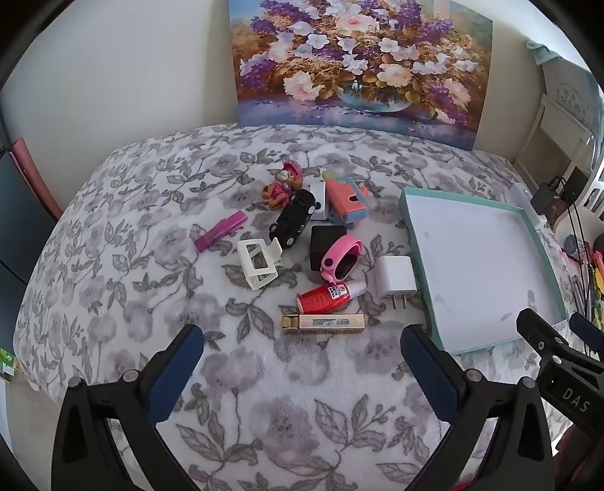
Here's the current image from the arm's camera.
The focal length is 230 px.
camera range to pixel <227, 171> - 38.3 centimeters.
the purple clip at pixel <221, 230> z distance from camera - 29.7 centimeters.
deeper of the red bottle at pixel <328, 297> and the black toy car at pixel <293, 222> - The black toy car.
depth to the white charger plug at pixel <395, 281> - 22.9 centimeters.
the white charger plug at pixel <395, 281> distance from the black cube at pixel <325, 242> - 8.6 centimeters.
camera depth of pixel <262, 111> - 45.4 centimeters.
